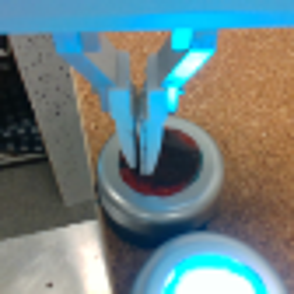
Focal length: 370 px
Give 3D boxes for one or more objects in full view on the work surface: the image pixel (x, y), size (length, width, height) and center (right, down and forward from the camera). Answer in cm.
1. silver round container: [190, 208], [6.5, 5.6, 4.0], [0.8, 2.4, 20.0] cm

